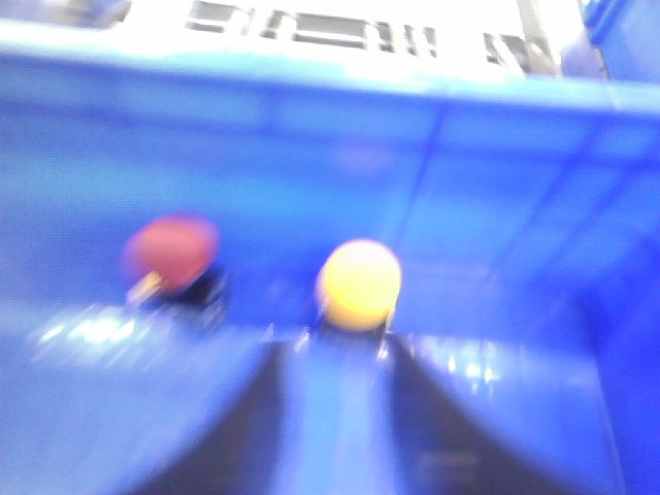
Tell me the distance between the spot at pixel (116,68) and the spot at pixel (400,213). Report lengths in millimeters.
144 mm

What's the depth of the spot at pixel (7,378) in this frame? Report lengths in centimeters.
27.7 cm

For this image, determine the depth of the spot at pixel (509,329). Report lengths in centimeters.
31.6 cm

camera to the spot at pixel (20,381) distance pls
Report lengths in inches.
10.9 in

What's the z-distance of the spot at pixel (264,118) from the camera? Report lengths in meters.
0.211 m

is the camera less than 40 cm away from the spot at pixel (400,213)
yes

